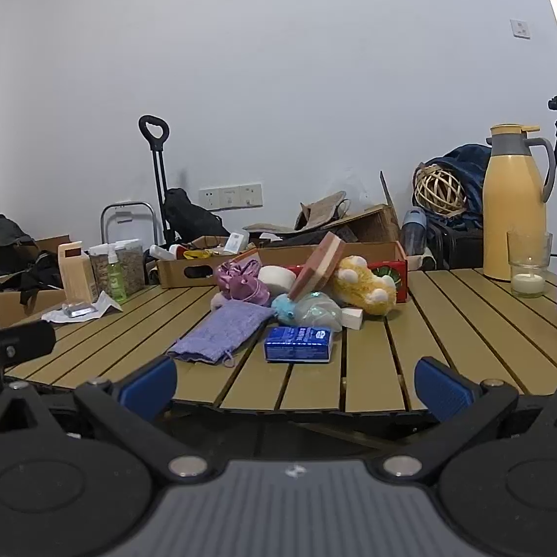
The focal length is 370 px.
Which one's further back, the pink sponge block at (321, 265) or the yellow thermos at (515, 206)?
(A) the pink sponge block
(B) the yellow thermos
(B)

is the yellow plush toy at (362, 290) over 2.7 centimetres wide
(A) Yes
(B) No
(A)

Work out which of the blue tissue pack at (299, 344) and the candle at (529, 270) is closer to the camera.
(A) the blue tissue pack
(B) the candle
(A)

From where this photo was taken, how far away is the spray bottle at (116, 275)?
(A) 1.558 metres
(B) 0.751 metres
(B)

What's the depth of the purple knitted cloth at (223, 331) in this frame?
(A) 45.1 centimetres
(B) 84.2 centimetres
(A)

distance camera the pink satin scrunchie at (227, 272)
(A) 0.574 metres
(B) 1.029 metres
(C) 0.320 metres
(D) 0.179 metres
(A)

